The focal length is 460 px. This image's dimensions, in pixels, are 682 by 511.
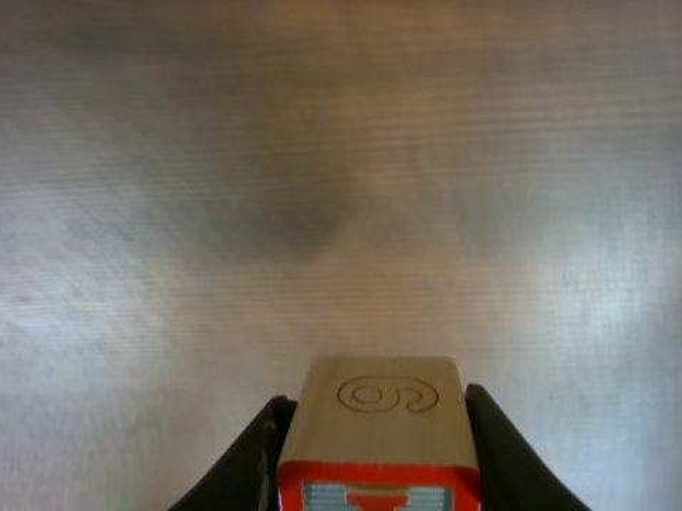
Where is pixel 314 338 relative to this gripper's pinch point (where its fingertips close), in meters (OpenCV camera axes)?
(-0.012, -0.009, 0.046)

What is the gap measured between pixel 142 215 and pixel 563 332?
0.122 metres

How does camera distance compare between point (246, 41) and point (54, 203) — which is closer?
point (246, 41)

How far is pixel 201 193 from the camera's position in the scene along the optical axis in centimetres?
11.6

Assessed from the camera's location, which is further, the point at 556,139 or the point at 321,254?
the point at 321,254

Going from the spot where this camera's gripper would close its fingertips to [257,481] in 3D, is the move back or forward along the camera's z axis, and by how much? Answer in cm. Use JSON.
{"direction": "back", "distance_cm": 3.0}

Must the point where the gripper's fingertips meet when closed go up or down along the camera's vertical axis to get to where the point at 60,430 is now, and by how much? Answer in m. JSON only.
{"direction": "down", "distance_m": 0.032}

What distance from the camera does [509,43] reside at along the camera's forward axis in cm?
9.1

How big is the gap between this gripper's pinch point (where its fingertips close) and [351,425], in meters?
0.021

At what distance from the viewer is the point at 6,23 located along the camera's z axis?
0.097 metres

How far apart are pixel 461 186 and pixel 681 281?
0.226ft

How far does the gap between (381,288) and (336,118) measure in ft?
0.161

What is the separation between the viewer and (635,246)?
11.5 cm

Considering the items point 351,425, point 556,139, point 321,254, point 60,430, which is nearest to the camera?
point 351,425

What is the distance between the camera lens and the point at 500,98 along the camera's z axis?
97mm

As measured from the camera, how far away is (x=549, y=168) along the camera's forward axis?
0.345ft

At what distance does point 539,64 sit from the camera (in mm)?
93

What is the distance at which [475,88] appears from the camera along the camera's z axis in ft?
0.317

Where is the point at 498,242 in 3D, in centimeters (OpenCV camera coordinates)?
(4.1, -0.3, 11.7)

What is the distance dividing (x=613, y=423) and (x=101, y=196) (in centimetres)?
17.5

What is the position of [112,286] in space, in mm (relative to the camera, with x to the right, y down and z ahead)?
(-65, 9, 135)

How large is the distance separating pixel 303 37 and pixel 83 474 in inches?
7.65

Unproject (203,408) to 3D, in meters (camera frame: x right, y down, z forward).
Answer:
(-0.048, 0.054, 0.164)

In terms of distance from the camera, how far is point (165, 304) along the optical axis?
138 millimetres

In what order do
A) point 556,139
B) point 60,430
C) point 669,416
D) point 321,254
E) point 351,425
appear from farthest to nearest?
point 60,430 > point 669,416 > point 321,254 > point 556,139 > point 351,425

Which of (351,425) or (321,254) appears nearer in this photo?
(351,425)

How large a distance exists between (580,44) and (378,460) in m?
0.088
